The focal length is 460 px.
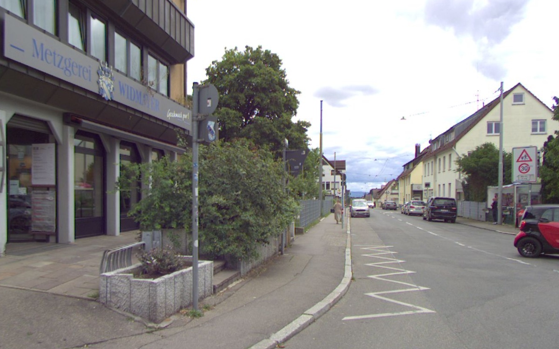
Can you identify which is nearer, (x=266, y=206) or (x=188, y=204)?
(x=188, y=204)

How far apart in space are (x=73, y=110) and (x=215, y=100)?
16.0ft

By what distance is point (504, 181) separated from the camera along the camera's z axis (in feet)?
107

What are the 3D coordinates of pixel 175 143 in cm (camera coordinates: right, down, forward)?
(-345, -98, 1503)

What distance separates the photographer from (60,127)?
919cm

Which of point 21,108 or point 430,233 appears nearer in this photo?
point 21,108

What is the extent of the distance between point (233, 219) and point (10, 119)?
4522 millimetres

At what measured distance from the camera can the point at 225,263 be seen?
8.53 meters

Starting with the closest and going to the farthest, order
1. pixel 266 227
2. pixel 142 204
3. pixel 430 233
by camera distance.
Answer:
1. pixel 142 204
2. pixel 266 227
3. pixel 430 233

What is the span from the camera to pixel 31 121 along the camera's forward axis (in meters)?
8.46

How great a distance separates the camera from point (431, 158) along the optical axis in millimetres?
63212

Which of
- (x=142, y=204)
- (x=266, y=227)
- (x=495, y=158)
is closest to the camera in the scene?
(x=142, y=204)

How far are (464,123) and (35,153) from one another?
48.6 metres

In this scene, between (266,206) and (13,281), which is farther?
(266,206)

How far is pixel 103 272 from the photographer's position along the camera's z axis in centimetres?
539

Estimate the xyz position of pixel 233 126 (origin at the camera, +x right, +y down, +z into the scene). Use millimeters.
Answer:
(-2710, -2625, 26453)

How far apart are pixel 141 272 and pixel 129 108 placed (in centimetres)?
607

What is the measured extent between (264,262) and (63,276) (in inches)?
212

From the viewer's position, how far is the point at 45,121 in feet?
29.2

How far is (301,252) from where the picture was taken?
13140 millimetres

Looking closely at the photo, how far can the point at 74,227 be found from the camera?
32.2 ft

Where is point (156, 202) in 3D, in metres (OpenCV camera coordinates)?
(-2.36, 0.52, 8.64)

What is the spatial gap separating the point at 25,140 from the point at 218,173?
419 centimetres
